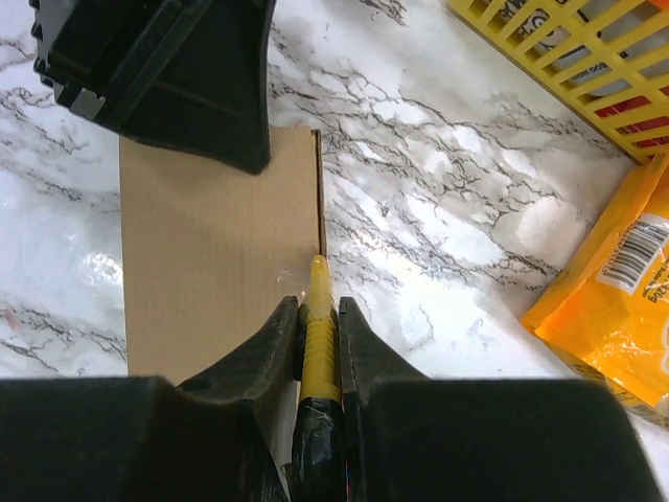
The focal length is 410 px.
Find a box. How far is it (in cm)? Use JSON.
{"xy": [222, 241], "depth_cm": 19.9}
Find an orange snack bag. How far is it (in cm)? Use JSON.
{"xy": [602, 314], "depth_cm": 22.6}
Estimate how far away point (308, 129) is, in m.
0.202
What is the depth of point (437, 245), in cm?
26.7
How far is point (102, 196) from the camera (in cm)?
24.0
